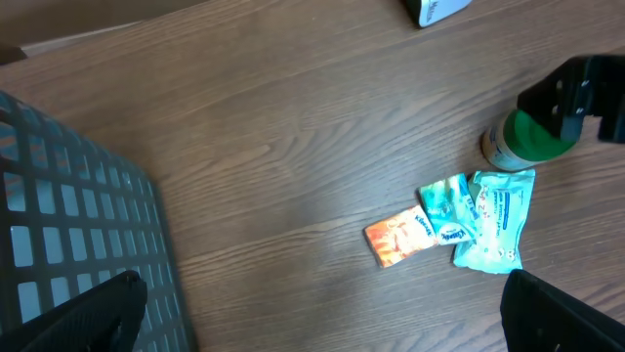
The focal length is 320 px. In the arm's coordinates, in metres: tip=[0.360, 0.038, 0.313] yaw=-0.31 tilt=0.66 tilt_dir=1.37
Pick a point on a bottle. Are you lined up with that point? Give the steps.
Bottle: pixel (521, 140)
Going straight down, the gripper lands at: (333, 251)
Offset right in the image ≈ 0.198 m
Offset up in the image ≈ 0.116 m
Image right, in the arm's axes = (cos(yaw), sin(yaw)) = (cos(-0.31), sin(-0.31)) = (0.952, -0.305)
Image up, in the arm's axes = (-sin(yaw), cos(yaw)) = (0.305, 0.952)
Move = offset right × image right + offset up × image up = 0.198 × (0.952, -0.305) + 0.116 × (0.305, 0.952) = (0.224, 0.050) m
Target = tip + move = (0.360, 0.038) + (0.224, 0.050) = (0.584, 0.088) m
Length of the move = √(0.224² + 0.050²) = 0.230 m
Lined up (within 0.02 m)? 0.230 ≥ 0.02, so no
